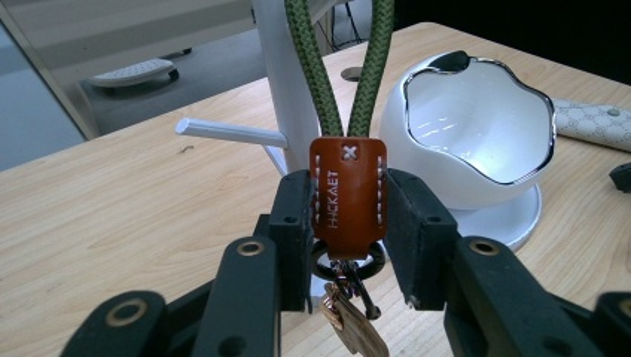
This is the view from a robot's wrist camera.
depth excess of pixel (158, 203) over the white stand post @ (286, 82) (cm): 17.8
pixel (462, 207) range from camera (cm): 24.8
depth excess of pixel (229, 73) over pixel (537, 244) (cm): 153.9
